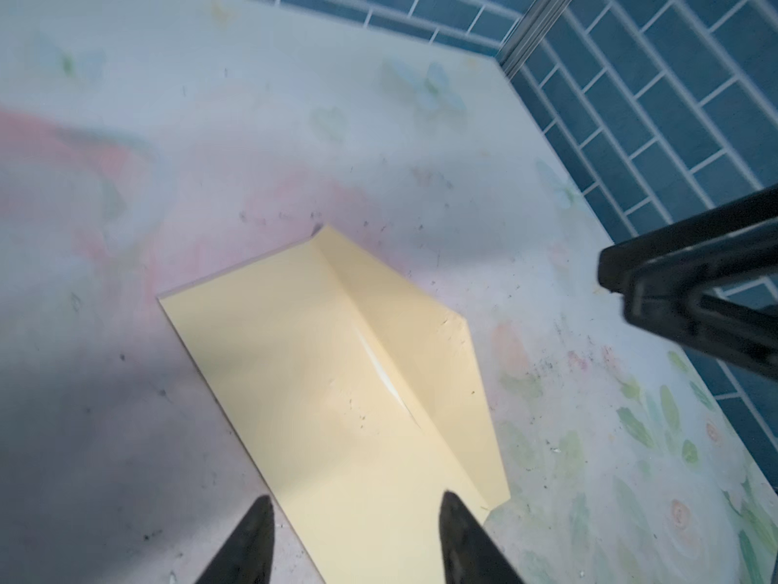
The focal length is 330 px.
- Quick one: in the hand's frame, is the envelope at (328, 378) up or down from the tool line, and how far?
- 4.0 centimeters down.
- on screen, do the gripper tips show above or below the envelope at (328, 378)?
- Below.
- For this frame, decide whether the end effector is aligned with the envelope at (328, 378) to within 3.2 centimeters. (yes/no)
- No.
